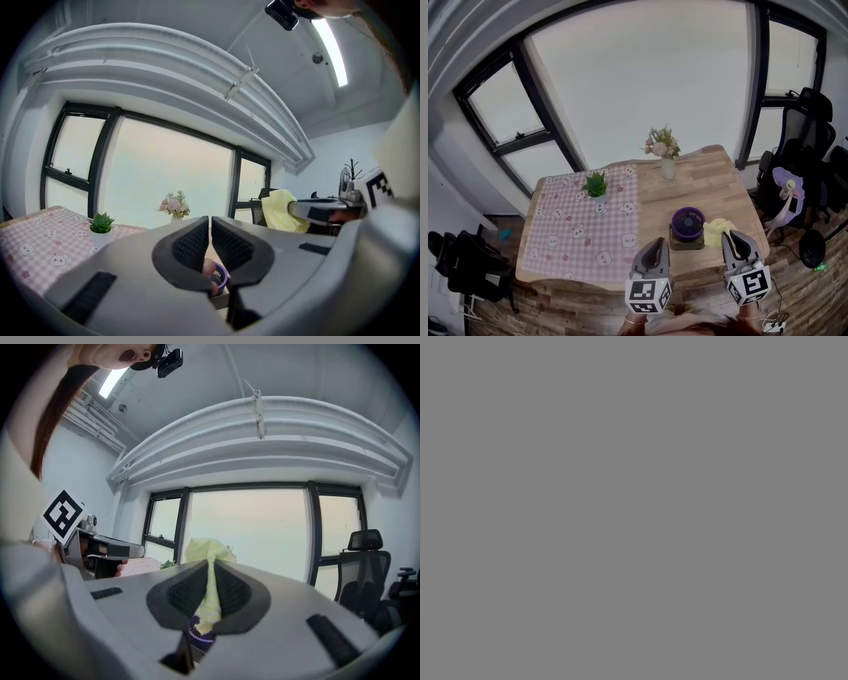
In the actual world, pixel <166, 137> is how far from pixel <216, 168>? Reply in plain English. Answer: Pixel <166, 137> and pixel <216, 168> are 0.77 metres apart.
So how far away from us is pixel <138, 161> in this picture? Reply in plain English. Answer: Judging by eye, pixel <138, 161> is 0.96 metres from the camera.
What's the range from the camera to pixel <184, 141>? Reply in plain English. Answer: Along the camera's viewing axis, pixel <184, 141> is 1.22 metres out.
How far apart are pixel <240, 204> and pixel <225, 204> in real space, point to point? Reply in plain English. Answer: From pixel <240, 204> to pixel <225, 204> it is 0.26 metres.
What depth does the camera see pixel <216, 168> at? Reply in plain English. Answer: The estimated depth of pixel <216, 168> from the camera is 1.38 metres.
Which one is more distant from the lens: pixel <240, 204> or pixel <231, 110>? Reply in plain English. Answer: As for pixel <240, 204> and pixel <231, 110>, the farther away is pixel <240, 204>.
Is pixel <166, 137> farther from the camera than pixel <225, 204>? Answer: Nope
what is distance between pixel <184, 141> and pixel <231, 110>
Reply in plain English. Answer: Pixel <231, 110> lies at a distance from pixel <184, 141> of about 0.70 metres.
